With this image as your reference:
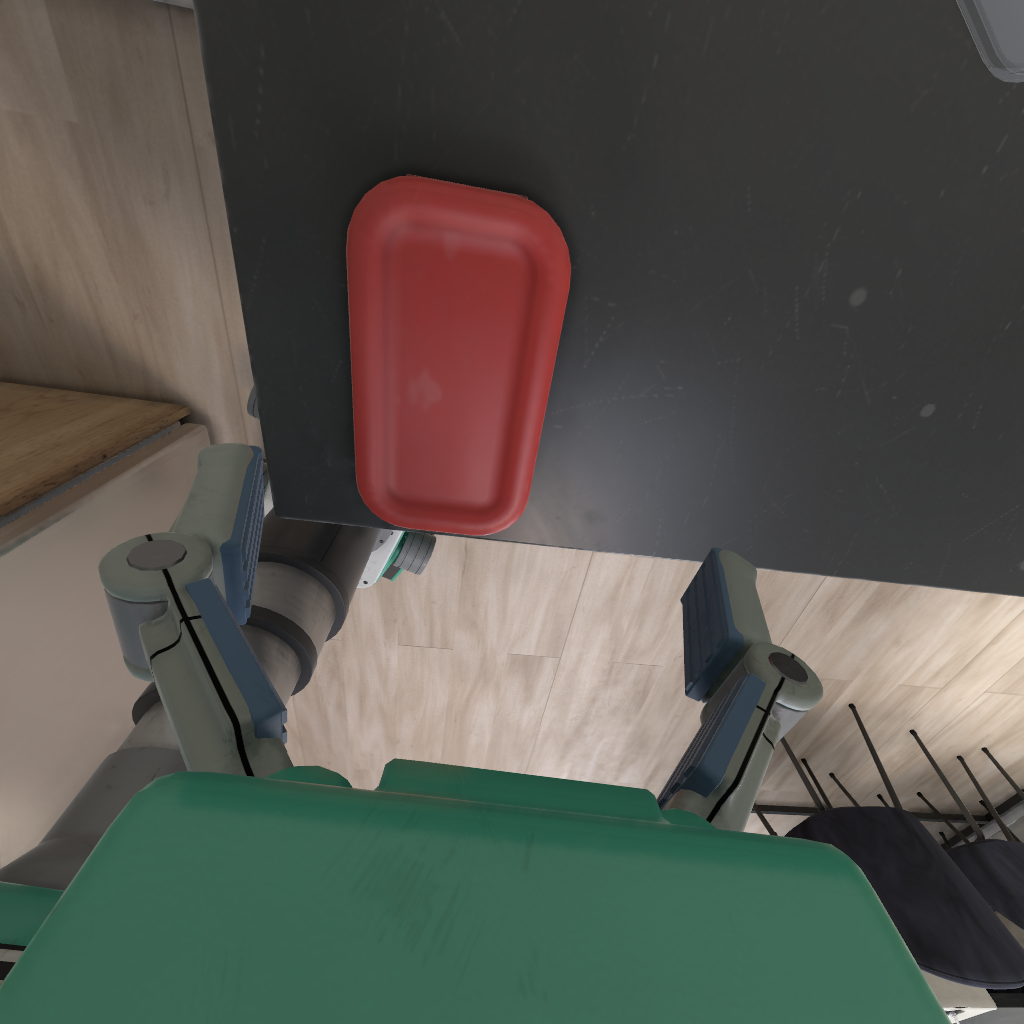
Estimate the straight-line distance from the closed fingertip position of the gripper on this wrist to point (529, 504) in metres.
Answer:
0.156

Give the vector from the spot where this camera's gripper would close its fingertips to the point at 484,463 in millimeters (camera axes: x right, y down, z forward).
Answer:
(-10, -33, 113)

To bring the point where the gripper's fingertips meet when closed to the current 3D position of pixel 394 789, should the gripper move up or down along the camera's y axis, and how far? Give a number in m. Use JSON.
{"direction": "down", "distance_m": 0.022}

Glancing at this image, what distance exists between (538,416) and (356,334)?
9.4 centimetres

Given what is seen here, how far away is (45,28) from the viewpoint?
0.711 metres

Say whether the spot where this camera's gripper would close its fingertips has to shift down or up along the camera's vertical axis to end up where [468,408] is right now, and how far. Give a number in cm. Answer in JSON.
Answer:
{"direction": "up", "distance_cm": 5.9}

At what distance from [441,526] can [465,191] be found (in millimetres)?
162

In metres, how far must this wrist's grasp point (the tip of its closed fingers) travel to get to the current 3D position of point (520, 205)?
0.140

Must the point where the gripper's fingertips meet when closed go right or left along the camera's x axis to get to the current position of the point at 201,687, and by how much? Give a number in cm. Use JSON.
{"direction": "left", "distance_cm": 3.9}

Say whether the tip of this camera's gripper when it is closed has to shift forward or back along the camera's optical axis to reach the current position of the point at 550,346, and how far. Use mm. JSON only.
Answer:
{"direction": "forward", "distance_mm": 78}

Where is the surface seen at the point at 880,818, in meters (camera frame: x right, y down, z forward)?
(1.157, 0.962, 1.357)

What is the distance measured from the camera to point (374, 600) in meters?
1.385

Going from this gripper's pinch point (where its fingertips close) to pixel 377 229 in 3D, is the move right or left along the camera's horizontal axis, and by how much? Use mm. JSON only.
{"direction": "left", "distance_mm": 51}

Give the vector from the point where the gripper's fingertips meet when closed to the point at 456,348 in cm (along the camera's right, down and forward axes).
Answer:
(-2.2, -8.4, 8.1)

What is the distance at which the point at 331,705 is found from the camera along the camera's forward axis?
1661 mm

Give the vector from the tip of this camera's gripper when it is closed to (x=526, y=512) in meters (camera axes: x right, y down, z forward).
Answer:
(0.014, -0.005, 0.158)

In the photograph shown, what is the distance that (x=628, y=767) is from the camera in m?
1.950

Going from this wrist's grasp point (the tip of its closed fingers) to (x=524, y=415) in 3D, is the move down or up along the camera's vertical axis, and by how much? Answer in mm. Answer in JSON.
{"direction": "up", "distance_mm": 55}

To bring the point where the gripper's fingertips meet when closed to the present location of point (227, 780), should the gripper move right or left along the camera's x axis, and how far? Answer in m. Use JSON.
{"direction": "left", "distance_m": 0.020}

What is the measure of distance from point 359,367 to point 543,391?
0.295 ft
